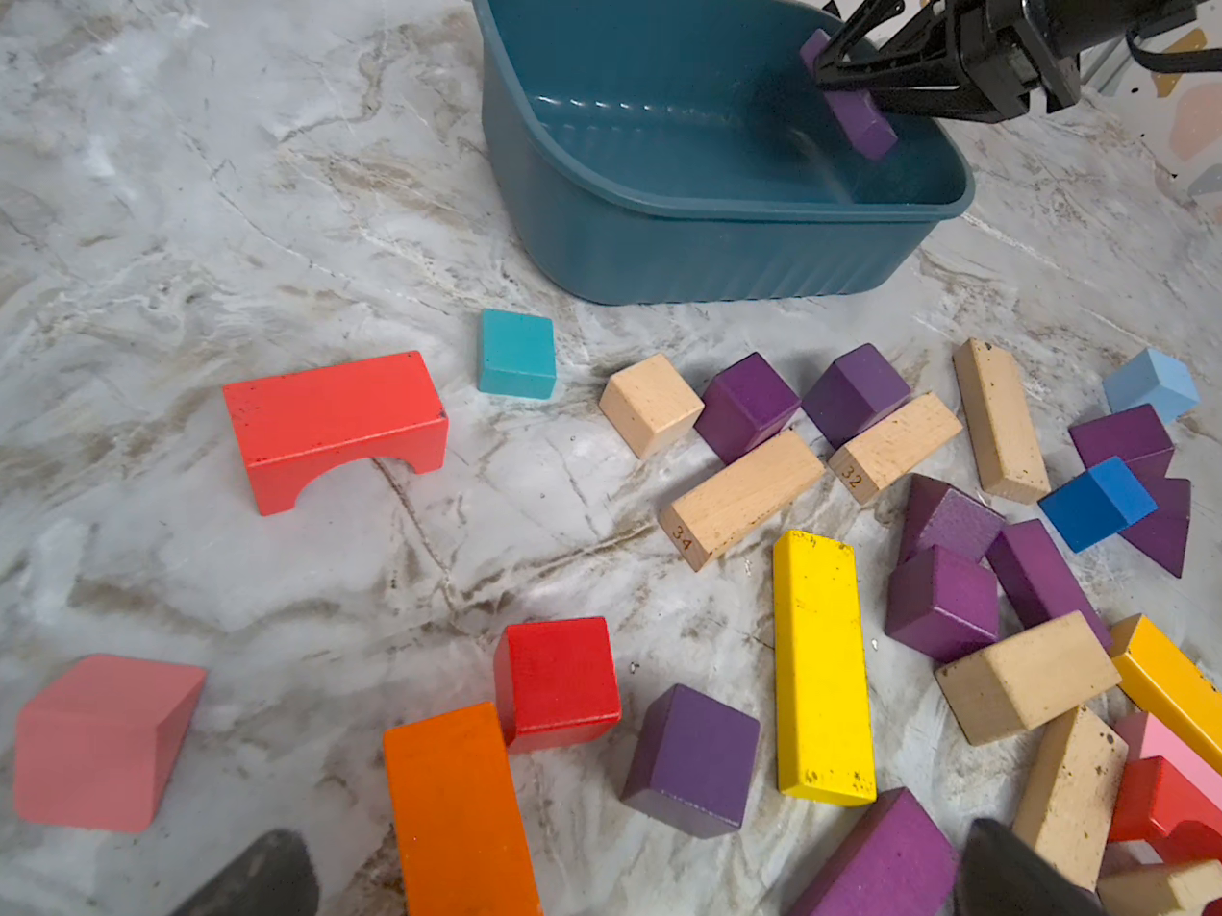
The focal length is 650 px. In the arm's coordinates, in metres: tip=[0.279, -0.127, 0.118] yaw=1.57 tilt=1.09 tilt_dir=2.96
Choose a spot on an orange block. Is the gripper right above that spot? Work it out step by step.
Orange block: at (471, 895)
Going straight down, the gripper lands at: (541, 886)
Offset right in the picture ≈ -0.016 m
Offset up in the picture ≈ -0.002 m
Picture right, in the arm's axes = (cos(yaw), sin(yaw)) = (cos(1.57), sin(1.57)) = (0.001, 1.000)
Picture up, in the arm's axes = (-sin(yaw), cos(yaw)) = (-1.000, 0.001)
Move = offset right · picture right + offset up · picture up = -0.016 · (0.001, 1.000) + (-0.002) · (-1.000, 0.001) = (0.002, -0.016) m
New position = tip + move = (0.279, -0.127) + (0.002, -0.016) = (0.281, -0.143) m
Length of the move = √(0.002² + (-0.016)²) = 0.016 m
Lined up (within 0.02 m)? 0.016 < 0.02, so yes
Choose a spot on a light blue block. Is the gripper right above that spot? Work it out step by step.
Light blue block: at (516, 338)
Going straight down, the gripper lands at: (541, 886)
Offset right in the picture ≈ -0.022 m
Offset up in the picture ≈ 0.170 m
Picture right, in the arm's axes = (cos(yaw), sin(yaw)) = (cos(1.57), sin(1.57)) = (0.001, 1.000)
Picture up, in the arm's axes = (-sin(yaw), cos(yaw)) = (-1.000, 0.001)
Move = offset right · picture right + offset up · picture up = -0.022 · (0.001, 1.000) + 0.170 · (-1.000, 0.001) = (-0.170, -0.022) m
New position = tip + move = (0.279, -0.127) + (-0.170, -0.022) = (0.109, -0.149) m
Length of the move = √((-0.170)² + (-0.022)²) = 0.171 m
Lined up (within 0.02 m)? 0.171 ≥ 0.02, so no
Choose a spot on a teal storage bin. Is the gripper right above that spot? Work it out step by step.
Teal storage bin: at (683, 178)
Going straight down, the gripper lands at: (541, 886)
Offset right in the picture ≈ 0.054 m
Offset up in the picture ≈ 0.313 m
Picture right, in the arm's axes = (cos(yaw), sin(yaw)) = (cos(1.57), sin(1.57)) = (0.001, 1.000)
Picture up, in the arm's axes = (-sin(yaw), cos(yaw)) = (-1.000, 0.001)
Move = offset right · picture right + offset up · picture up = 0.054 · (0.001, 1.000) + 0.313 · (-1.000, 0.001) = (-0.313, 0.054) m
New position = tip + move = (0.279, -0.127) + (-0.313, 0.054) = (-0.034, -0.073) m
Length of the move = √((-0.313)² + 0.054²) = 0.318 m
Lined up (within 0.02 m)? 0.318 ≥ 0.02, so no
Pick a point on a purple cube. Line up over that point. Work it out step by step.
Purple cube: at (862, 915)
Going straight down, the gripper lands at: (541, 886)
Offset right in the picture ≈ 0.100 m
Offset up in the picture ≈ -0.005 m
Picture right, in the arm's axes = (cos(yaw), sin(yaw)) = (cos(1.57), sin(1.57)) = (0.001, 1.000)
Picture up, in the arm's axes = (-sin(yaw), cos(yaw)) = (-1.000, 0.001)
Move = offset right · picture right + offset up · picture up = 0.100 · (0.001, 1.000) + (-0.005) · (-1.000, 0.001) = (0.005, 0.100) m
New position = tip + move = (0.279, -0.127) + (0.005, 0.100) = (0.284, -0.027) m
Length of the move = √(0.005² + 0.100²) = 0.100 m
Lined up to begin with (within 0.02 m)? 0.100 ≥ 0.02, so no
